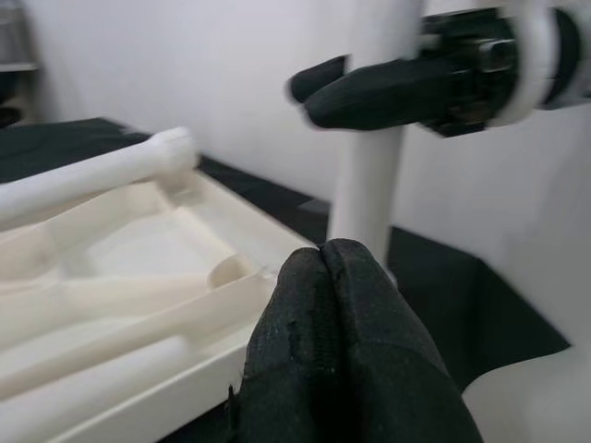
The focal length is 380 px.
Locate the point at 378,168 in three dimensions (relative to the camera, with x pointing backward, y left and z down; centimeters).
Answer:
(-20.4, -4.4, -2.9)

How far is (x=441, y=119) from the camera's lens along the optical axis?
189 mm

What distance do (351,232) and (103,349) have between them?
16.1cm

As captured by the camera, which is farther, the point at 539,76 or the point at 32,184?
the point at 32,184

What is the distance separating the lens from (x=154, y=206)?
41.8cm

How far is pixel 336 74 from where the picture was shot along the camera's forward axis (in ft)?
0.717

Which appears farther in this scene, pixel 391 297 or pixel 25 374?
pixel 25 374

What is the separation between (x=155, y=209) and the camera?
16.41 inches

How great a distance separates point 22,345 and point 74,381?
0.078m

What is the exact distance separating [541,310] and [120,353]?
36.9cm

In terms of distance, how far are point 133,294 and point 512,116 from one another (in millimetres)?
265

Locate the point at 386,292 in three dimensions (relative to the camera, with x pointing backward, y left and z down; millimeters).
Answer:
(-71, -17, 13)

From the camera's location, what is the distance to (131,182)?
41.1 centimetres

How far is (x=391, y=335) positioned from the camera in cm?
6.1

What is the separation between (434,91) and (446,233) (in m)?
0.258

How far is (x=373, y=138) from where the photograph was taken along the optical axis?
19.5cm

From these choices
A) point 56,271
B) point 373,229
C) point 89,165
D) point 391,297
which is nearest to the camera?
point 391,297

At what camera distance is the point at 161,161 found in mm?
416

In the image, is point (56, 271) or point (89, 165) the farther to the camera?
point (89, 165)

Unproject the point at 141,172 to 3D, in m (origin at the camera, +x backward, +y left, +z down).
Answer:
(-0.412, 0.170, -0.056)

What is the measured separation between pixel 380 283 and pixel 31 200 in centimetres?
40.0

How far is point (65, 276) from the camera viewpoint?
301mm

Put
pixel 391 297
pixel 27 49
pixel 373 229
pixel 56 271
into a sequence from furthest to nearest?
pixel 27 49 > pixel 56 271 > pixel 373 229 > pixel 391 297
